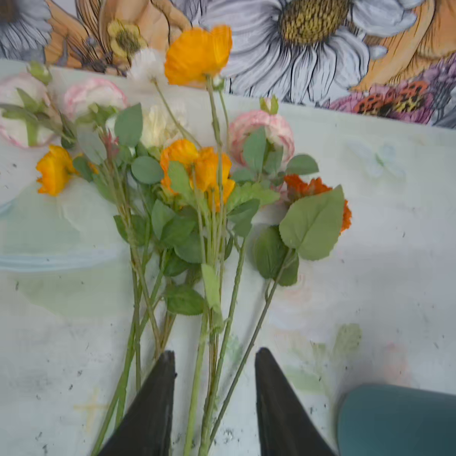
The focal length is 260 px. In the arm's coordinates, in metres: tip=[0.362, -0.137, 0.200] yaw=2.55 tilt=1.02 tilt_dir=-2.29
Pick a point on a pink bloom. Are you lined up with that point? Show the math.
Pink bloom: at (97, 91)
Spot straight below the gripper: (173, 378)
Gap right in the image ≈ -0.116 m
Gap up in the image ≈ 0.270 m
Image right, in the arm's axes = (cos(yaw), sin(yaw)) = (cos(2.55), sin(2.55)) = (-0.830, 0.558)
Image up, in the arm's axes = (-sin(yaw), cos(yaw)) = (-0.558, -0.830)
Move = gap right × image right + gap up × image up = -0.116 × (-0.830, 0.558) + 0.270 × (-0.558, -0.830) = (-0.054, -0.289) m
New position = tip + move = (0.362, -0.137) + (-0.054, -0.289) = (0.308, -0.426) m
Length of the move = √((-0.054)² + (-0.289)²) = 0.294 m
Lined up (within 0.02 m)? 0.294 ≥ 0.02, so no
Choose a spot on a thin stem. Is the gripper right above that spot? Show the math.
Thin stem: at (287, 257)
Spot straight below the gripper: (173, 378)
Gap right in the image ≈ 0.128 m
Gap up in the image ≈ 0.120 m
Image right, in the arm's axes = (cos(yaw), sin(yaw)) = (cos(2.55), sin(2.55)) = (-0.830, 0.558)
Image up, in the arm's axes = (-sin(yaw), cos(yaw)) = (-0.558, -0.830)
Move = gap right × image right + gap up × image up = 0.128 × (-0.830, 0.558) + 0.120 × (-0.558, -0.830) = (-0.173, -0.028) m
New position = tip + move = (0.362, -0.137) + (-0.173, -0.028) = (0.189, -0.165) m
Length of the move = √((-0.173)² + (-0.028)²) = 0.175 m
Lined up (within 0.02 m)? 0.175 ≥ 0.02, so no
